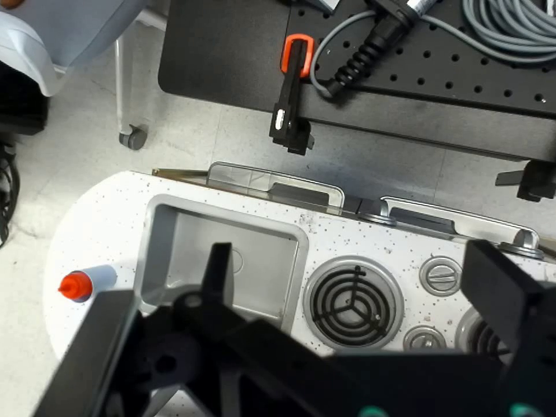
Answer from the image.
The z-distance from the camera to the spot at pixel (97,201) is 66.1 centimeters.
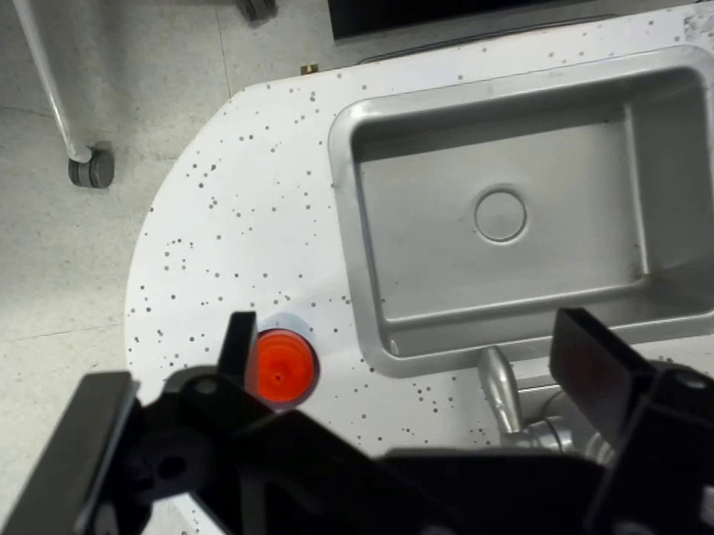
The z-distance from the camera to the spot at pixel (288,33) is 86.5 centimeters.
